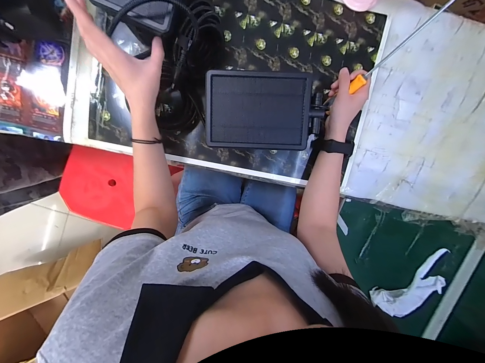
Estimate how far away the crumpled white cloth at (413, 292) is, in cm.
55.2
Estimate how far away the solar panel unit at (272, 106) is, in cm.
32.7
